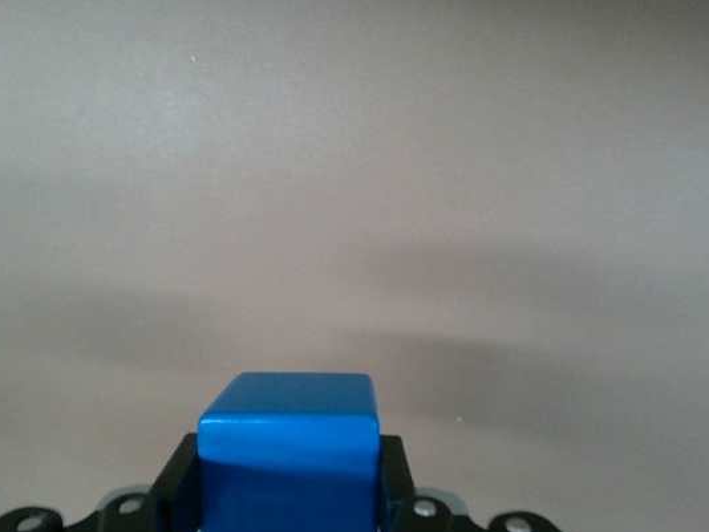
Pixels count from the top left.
The depth offset of the point at column 608, row 340 relative to the point at column 206, row 504 is 204 millimetres.
Between the point at column 620, row 78 and the bright blue cube at column 288, row 480, the one closer to the camera is the bright blue cube at column 288, row 480.
The point at column 35, row 495 lies at roughly 373 millimetres from the camera.
